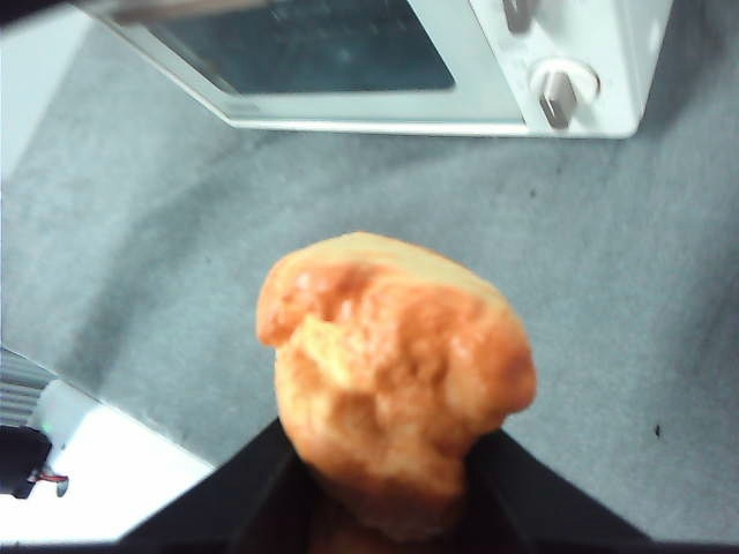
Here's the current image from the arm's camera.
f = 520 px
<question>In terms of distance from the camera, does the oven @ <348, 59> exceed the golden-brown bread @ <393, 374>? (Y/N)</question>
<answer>Y</answer>
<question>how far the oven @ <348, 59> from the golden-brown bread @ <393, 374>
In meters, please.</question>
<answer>0.303 meters</answer>
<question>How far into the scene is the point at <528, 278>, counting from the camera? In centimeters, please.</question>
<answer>33.8 centimeters</answer>
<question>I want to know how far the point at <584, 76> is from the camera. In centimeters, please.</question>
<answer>26.7 centimeters</answer>
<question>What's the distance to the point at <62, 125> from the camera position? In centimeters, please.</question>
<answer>75.5 centimeters</answer>
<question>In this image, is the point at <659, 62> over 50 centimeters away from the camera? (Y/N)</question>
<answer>N</answer>
